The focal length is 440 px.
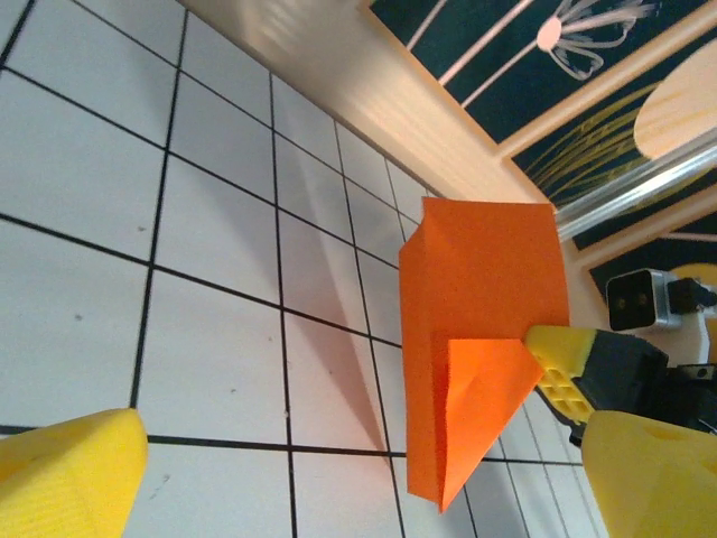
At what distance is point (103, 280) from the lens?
9.38 inches

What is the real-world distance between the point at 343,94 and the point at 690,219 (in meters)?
0.636

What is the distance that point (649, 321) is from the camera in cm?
29.9

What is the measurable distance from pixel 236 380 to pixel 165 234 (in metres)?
0.103

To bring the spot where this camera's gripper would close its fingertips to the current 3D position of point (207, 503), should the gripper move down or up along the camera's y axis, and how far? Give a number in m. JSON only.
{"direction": "down", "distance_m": 0.084}

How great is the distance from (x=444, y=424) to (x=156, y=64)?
0.345m

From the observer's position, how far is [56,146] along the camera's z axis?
0.254 metres

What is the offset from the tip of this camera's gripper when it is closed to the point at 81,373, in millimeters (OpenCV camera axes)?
(-132, 14, 115)

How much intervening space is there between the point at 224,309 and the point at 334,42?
37.0 cm

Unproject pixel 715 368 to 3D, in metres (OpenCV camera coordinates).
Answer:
(0.206, 0.055, 0.252)

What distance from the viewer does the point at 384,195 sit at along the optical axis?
0.562 m

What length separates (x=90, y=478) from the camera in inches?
3.01

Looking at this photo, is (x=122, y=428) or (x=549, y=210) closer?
(x=122, y=428)

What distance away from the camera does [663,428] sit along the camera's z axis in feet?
0.265

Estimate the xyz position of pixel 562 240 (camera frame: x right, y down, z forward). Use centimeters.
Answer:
(41.0, -6.2, 87.6)

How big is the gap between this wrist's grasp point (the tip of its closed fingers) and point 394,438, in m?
0.284

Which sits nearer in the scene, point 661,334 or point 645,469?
point 645,469

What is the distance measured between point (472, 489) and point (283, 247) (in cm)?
27.8

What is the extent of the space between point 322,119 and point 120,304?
365mm

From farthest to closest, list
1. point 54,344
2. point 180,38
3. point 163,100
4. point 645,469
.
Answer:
point 180,38, point 163,100, point 54,344, point 645,469

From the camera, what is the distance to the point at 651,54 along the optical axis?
0.604 m

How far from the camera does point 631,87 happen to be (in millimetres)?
645

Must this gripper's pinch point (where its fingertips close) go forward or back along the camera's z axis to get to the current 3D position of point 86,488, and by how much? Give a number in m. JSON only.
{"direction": "back", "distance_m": 0.018}

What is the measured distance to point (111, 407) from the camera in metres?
0.212

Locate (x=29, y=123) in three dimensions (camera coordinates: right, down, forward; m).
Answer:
(-0.185, -0.084, 0.248)

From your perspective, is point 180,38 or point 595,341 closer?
point 595,341

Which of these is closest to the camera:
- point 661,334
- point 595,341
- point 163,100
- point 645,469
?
point 645,469
